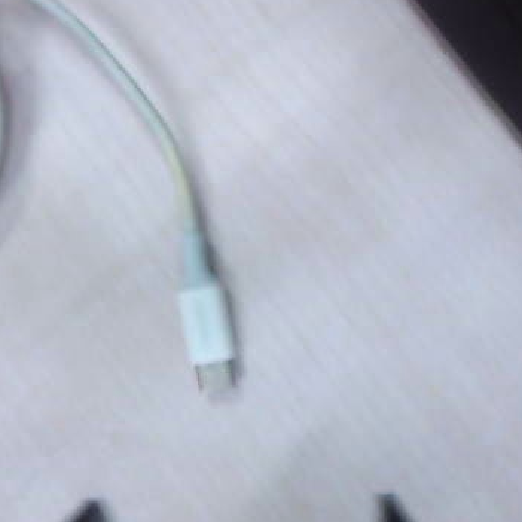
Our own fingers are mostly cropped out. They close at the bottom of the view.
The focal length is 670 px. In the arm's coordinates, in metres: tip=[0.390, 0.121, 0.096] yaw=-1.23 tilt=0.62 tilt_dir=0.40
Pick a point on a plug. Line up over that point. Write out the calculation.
Plug: at (205, 330)
Going straight down, the gripper lands at: (285, 424)
Offset right in the picture ~ -0.018 m
Offset up in the picture ~ 0.020 m
Picture right, in the arm's axes = (cos(yaw), sin(yaw)) = (cos(-1.23), sin(-1.23)) = (0.334, -0.942)
Picture up, in the arm's axes = (-sin(yaw), cos(yaw)) = (0.942, 0.334)
Move = offset right * picture right + offset up * picture up = -0.018 * (0.334, -0.942) + 0.020 * (0.942, 0.334) = (0.013, 0.024) m
Goal = tip + move = (0.390, 0.121) + (0.013, 0.024) = (0.403, 0.145) m
Distance to move = sqrt(0.013**2 + 0.024**2) = 0.027 m
Lined up to begin with (within 0.02 m)? 0.027 >= 0.02, so no
